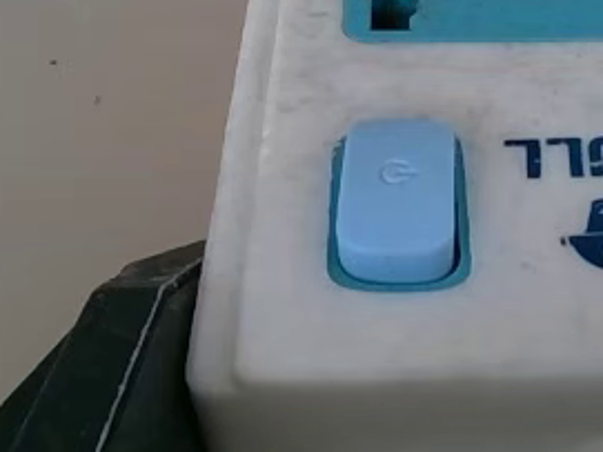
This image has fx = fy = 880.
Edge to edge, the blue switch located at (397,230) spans 0.010 meters.
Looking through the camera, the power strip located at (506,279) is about 0.075 meters away.
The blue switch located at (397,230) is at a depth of 0.074 meters.
